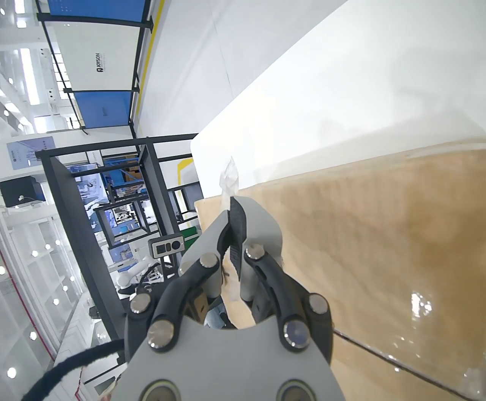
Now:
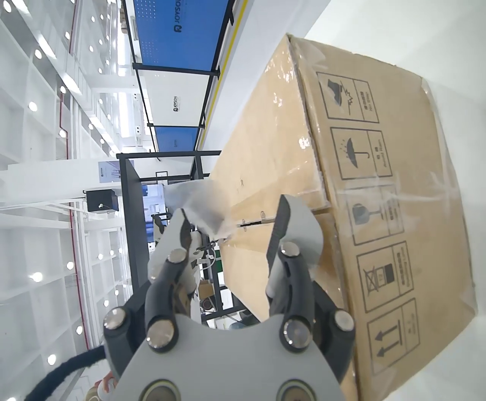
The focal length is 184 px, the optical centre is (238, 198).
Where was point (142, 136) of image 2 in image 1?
[58, 102]
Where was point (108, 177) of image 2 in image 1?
[23, 161]
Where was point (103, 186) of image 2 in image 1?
[19, 173]
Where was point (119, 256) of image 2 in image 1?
[58, 249]
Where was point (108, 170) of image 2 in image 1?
[22, 152]
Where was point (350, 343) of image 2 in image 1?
on the gripper
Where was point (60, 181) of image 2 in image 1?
out of view
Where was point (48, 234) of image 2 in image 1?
out of view
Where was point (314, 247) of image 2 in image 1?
moved
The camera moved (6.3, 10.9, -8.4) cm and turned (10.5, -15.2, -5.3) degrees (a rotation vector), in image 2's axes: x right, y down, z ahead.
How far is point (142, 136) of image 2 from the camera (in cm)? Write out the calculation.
Same point in image 1: (58, 102)
Lens distortion: too large to triangulate
Depth by eye ~ 502.7 cm
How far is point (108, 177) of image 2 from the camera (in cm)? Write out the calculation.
Same point in image 1: (23, 161)
Lens distortion: too large to triangulate
Depth by eye ~ 336.0 cm
